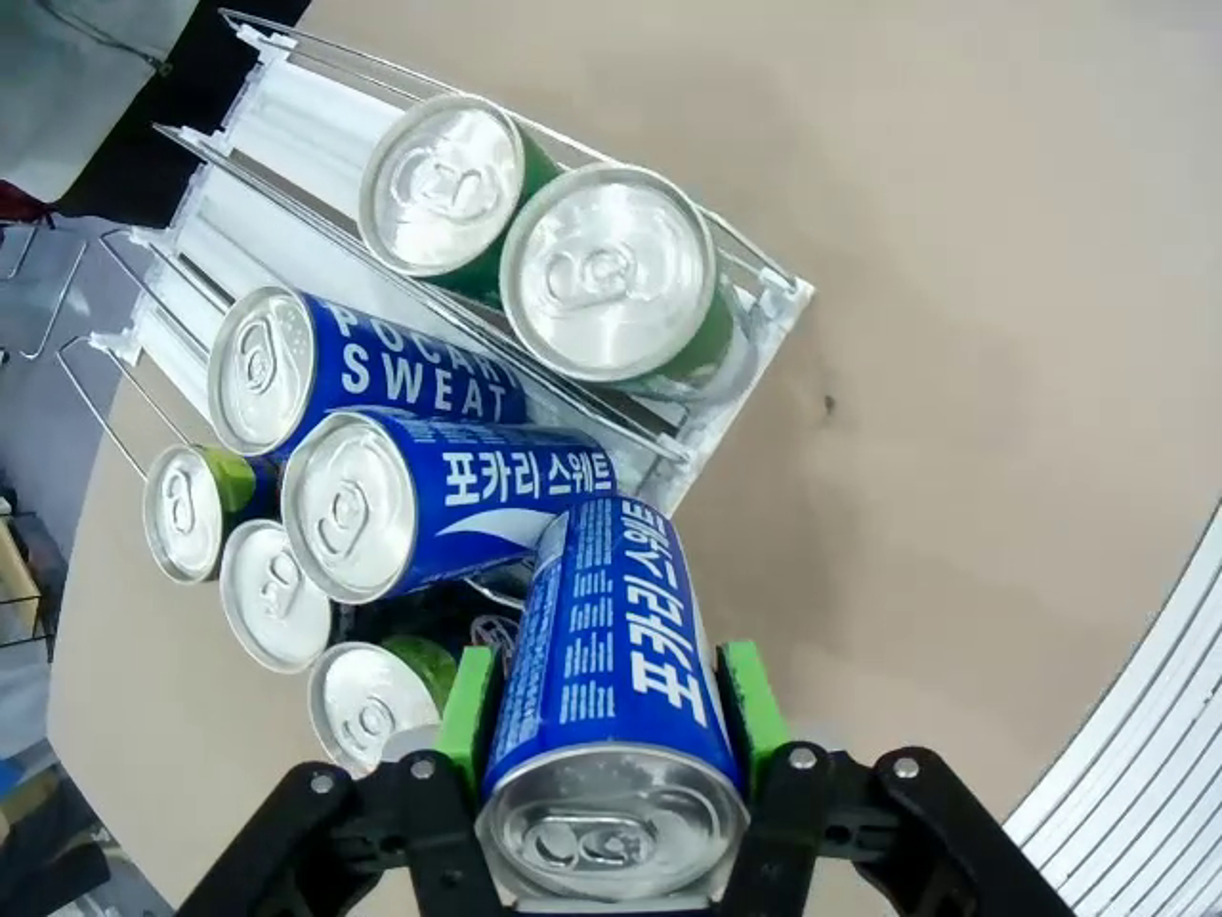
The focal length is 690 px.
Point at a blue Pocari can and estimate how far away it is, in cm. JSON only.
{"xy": [613, 803], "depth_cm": 10.4}
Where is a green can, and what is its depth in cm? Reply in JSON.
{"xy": [455, 167], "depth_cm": 16.9}
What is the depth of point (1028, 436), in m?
0.258
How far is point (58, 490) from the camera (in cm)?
171.9
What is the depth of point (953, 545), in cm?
26.8
